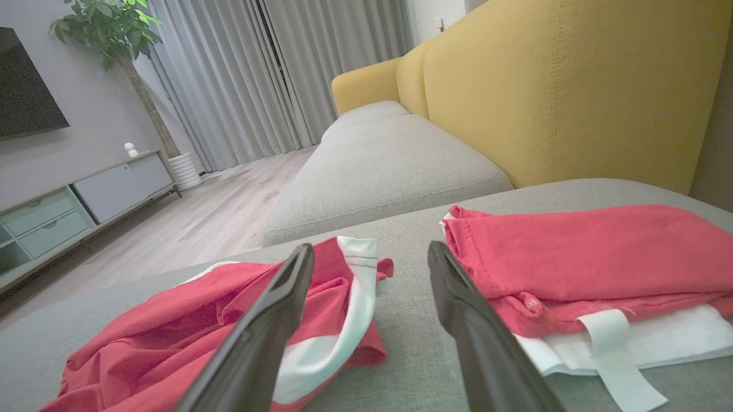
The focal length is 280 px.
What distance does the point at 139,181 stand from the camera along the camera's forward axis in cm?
230.5

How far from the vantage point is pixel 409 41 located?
10.120 feet

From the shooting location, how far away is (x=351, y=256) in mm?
167

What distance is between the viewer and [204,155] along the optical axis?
11.745 feet

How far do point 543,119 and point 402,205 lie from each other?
0.931 feet

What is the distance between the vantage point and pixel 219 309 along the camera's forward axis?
21.4 cm

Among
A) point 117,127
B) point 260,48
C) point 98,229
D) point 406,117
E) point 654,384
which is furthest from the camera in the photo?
point 260,48

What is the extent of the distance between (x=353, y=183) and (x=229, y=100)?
3.388m

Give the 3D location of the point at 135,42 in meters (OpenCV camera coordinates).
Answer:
(-2.094, -1.686, 2.443)

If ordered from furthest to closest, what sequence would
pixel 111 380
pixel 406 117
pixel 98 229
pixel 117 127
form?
pixel 117 127, pixel 98 229, pixel 406 117, pixel 111 380

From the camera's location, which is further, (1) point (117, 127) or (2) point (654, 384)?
(1) point (117, 127)

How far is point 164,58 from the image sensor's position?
308.3 cm

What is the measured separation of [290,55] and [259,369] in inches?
147.12

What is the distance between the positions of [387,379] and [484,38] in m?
0.732

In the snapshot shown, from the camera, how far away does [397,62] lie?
242.1 centimetres

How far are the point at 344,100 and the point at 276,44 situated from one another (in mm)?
1262

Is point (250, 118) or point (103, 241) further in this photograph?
point (250, 118)

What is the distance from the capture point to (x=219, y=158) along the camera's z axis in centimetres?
361.0

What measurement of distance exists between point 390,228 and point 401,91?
2134mm

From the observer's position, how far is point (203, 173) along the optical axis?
12.027 ft

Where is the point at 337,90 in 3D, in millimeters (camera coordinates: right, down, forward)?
(-272, -1275, 2583)

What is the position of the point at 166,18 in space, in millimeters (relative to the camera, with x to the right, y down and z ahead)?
(-2164, -2271, 2923)

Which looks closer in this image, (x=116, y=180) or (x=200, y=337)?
(x=200, y=337)
